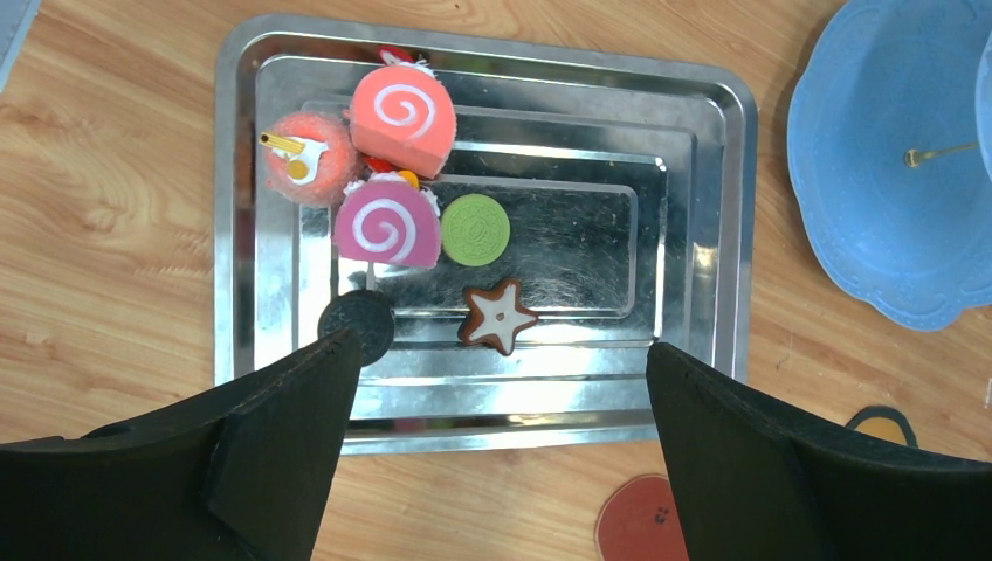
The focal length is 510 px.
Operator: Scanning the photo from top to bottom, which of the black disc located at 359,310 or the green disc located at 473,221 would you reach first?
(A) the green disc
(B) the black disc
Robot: A
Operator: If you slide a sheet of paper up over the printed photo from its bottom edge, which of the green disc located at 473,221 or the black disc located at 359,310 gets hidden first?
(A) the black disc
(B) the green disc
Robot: A
